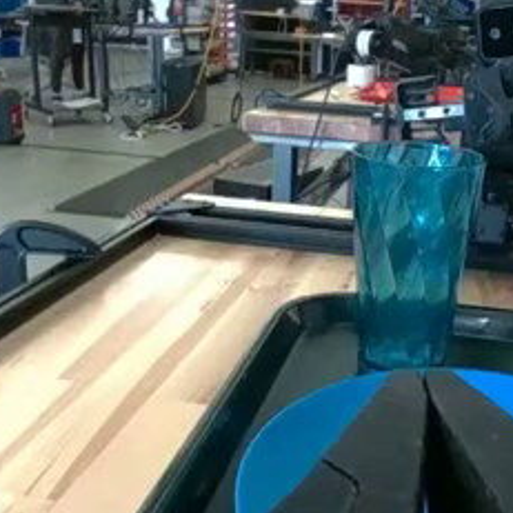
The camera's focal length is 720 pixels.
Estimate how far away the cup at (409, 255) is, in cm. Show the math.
Physical size ≈ 7.8 cm
Opposite edges: (356, 255), (465, 255)
Size in the image = 465 − 356 = 109 px
Distance from the camera = focal length × physical size / size in the image = 720 × 7.8 / 109 = 51.5 cm
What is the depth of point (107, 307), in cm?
61.2
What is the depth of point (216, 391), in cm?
49.1
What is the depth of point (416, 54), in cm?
176.7
